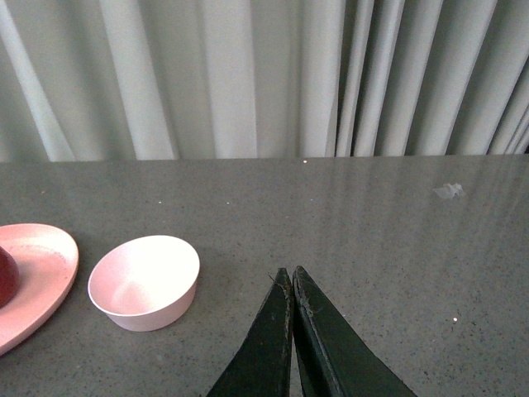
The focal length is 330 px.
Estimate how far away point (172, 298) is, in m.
0.383
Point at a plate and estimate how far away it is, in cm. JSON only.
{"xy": [45, 251], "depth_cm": 44.6}
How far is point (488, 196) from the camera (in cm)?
57.8
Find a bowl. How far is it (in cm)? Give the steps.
Position in the image: (142, 284)
Opposite edges: (113, 320), (181, 240)
Size in pixels = √((181 − 113)² + (320 − 240)²) = 105 px
True size ≈ 11.8 cm
Distance from the camera = focal length × true size ÷ size in pixels = 330 × 11.8 ÷ 105 = 37.1 cm
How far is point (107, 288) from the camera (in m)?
0.377
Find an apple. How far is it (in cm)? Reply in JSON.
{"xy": [10, 276], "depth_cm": 37.4}
